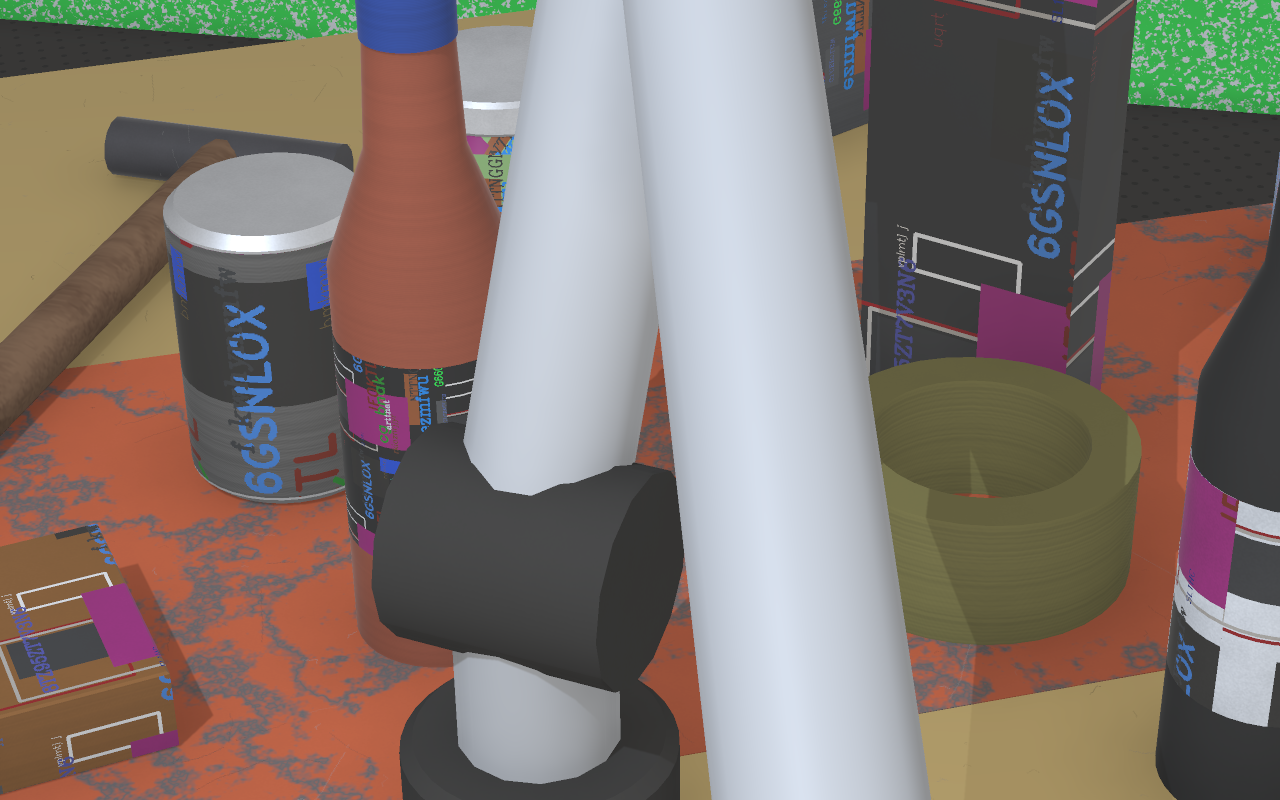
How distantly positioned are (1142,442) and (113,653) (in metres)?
0.39

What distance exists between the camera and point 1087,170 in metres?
0.91

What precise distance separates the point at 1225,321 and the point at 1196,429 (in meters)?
0.32

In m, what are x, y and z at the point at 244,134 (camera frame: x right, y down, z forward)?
(-0.177, -0.119, 1.151)

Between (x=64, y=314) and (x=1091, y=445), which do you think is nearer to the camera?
(x=1091, y=445)

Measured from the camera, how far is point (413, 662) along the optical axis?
33.72 inches

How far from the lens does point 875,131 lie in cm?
94.7

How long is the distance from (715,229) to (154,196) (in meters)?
0.54

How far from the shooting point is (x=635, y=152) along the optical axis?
703 mm

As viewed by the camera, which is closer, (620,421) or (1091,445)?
(620,421)

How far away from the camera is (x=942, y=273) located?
3.146 feet

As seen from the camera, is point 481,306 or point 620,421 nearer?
point 620,421

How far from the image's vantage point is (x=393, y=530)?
718 millimetres

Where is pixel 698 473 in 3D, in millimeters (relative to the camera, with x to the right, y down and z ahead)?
(14, 17, 597)

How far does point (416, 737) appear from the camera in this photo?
76.9 cm

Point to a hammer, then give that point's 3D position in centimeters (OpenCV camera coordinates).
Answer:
[126,248], at (-21.2, -6.3, 106.3)

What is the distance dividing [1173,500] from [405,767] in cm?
32.4

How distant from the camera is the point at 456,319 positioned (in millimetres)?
790
